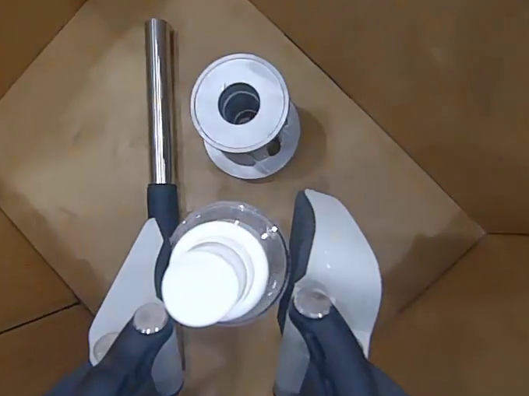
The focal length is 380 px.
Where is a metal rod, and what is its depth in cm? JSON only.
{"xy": [156, 29], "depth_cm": 23.4}
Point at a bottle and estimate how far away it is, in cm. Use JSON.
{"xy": [228, 264], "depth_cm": 8.8}
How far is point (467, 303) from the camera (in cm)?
17.5
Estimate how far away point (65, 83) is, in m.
0.256
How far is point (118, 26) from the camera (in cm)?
25.1
